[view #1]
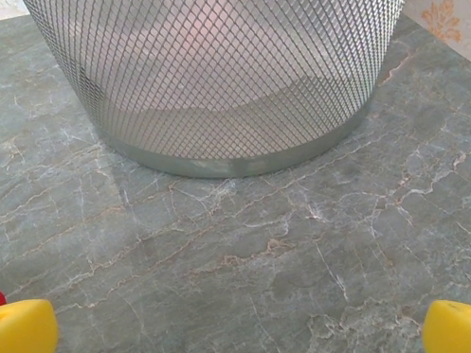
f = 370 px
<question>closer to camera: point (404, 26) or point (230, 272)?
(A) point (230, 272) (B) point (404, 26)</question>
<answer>A</answer>
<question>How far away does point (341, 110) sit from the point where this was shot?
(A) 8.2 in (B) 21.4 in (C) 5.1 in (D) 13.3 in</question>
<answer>A</answer>
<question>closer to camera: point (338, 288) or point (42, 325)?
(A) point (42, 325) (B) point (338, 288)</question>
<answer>A</answer>
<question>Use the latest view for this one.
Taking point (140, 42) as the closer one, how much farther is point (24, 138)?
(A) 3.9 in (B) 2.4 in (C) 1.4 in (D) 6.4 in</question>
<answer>A</answer>
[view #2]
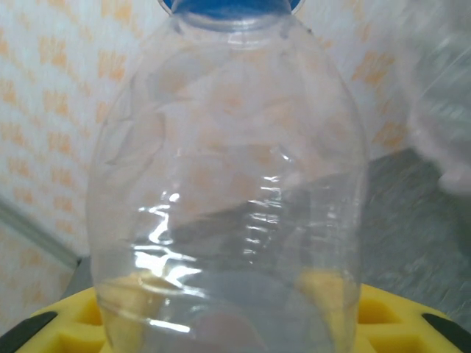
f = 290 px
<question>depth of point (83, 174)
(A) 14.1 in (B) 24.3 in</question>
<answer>B</answer>
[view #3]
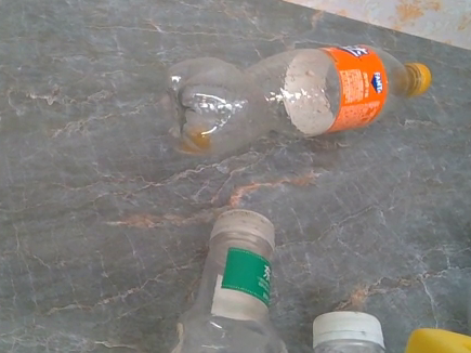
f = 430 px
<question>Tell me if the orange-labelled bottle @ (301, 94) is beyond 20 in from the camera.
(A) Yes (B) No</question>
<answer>B</answer>
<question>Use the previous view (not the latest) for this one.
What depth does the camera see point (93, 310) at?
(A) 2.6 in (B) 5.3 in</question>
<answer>A</answer>
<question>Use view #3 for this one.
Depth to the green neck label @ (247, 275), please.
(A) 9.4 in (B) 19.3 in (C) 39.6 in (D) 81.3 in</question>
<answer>A</answer>
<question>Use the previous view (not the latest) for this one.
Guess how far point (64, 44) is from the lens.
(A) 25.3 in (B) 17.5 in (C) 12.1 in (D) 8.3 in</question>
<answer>B</answer>
